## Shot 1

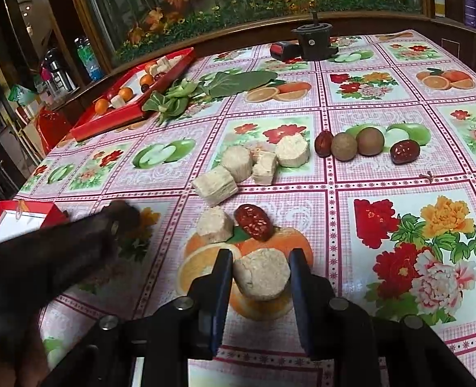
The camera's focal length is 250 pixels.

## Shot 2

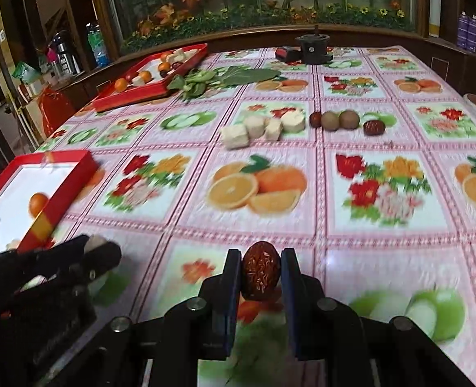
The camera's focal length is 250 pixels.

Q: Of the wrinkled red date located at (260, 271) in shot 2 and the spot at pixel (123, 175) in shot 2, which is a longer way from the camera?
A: The spot at pixel (123, 175) in shot 2.
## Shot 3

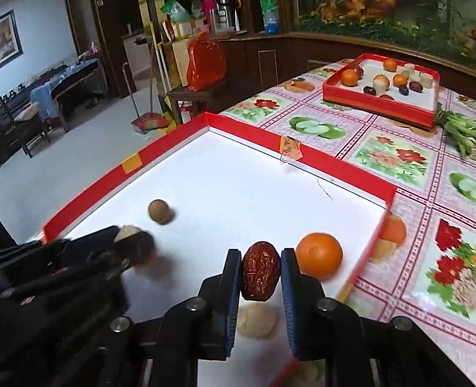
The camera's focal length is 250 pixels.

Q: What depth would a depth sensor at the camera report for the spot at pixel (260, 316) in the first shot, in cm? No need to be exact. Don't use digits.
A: Thirteen centimetres.
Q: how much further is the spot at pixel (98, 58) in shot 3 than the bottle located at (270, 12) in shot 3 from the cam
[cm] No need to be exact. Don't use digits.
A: One hundred seventy-six centimetres.
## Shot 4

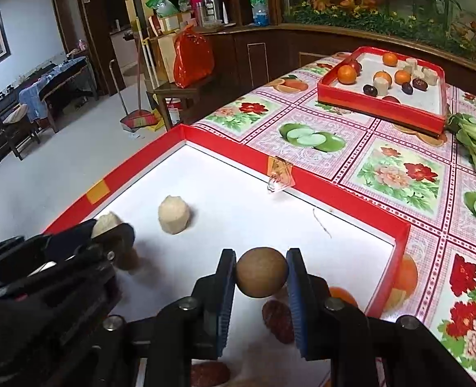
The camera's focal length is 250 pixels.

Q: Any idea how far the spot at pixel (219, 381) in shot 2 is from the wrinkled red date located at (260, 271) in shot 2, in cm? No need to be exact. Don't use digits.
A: Eight centimetres.
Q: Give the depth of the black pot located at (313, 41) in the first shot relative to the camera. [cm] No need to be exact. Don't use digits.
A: Thirty-five centimetres.
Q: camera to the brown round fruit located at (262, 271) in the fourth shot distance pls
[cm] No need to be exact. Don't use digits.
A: Ten centimetres.
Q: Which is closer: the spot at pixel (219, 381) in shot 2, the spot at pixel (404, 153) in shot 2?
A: The spot at pixel (219, 381) in shot 2.
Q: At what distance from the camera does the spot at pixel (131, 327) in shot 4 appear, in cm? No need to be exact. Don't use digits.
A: Seven centimetres.
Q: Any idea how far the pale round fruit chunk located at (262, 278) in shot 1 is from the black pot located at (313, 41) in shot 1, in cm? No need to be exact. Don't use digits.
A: Forty centimetres.
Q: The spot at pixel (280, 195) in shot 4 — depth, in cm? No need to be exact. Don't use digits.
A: Twenty-two centimetres.
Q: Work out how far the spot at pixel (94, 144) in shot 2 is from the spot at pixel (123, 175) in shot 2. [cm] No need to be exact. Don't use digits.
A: Fifteen centimetres.
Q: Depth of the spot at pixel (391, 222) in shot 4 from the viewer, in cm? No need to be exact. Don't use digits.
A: Sixteen centimetres.
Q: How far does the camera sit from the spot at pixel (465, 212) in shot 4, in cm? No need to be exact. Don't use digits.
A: Seventeen centimetres.
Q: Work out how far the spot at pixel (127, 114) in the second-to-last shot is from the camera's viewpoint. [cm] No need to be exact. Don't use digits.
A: Two hundred sixty-four centimetres.
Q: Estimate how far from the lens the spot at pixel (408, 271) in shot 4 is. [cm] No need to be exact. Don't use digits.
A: Fifteen centimetres.
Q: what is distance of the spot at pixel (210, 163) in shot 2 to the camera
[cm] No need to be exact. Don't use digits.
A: Twenty-six centimetres.
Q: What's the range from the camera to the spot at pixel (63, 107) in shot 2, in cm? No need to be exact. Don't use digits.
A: One hundred twenty-three centimetres.
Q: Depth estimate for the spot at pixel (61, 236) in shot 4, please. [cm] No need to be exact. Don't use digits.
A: Fourteen centimetres.
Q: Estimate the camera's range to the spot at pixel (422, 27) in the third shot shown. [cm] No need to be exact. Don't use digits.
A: Seventy-six centimetres.
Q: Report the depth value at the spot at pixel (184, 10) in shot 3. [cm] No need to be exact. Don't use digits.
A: One hundred fifty centimetres.
